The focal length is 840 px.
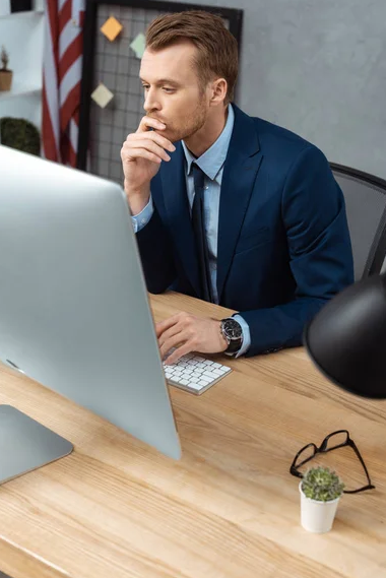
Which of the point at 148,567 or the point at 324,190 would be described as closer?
the point at 148,567

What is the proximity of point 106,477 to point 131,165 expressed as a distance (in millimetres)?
787

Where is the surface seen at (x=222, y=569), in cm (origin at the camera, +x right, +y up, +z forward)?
(4, -35, 104)

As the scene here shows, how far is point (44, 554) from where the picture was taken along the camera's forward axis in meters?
1.07

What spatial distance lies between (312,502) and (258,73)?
2.79 metres

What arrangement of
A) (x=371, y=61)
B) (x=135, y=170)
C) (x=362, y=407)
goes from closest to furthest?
1. (x=362, y=407)
2. (x=135, y=170)
3. (x=371, y=61)

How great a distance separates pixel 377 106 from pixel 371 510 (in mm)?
2481

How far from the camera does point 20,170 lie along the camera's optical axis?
103 centimetres

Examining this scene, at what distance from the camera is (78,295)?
3.48 ft

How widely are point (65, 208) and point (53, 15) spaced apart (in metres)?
3.29

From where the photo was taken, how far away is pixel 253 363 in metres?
1.56

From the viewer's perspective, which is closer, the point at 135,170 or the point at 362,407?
the point at 362,407

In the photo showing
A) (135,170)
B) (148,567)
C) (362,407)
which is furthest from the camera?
(135,170)

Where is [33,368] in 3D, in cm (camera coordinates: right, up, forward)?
(-24, -12, 125)

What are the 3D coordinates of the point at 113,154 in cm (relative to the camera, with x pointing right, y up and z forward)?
(-40, 66, 414)

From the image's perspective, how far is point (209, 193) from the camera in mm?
1936

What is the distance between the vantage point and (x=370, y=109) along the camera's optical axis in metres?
3.38

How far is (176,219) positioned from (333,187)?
36cm

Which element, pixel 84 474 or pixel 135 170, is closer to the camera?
pixel 84 474

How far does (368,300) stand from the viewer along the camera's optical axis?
819 millimetres

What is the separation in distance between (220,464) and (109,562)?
0.86ft

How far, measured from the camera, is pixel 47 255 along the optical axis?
3.47 ft

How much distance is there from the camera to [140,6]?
3.81 m
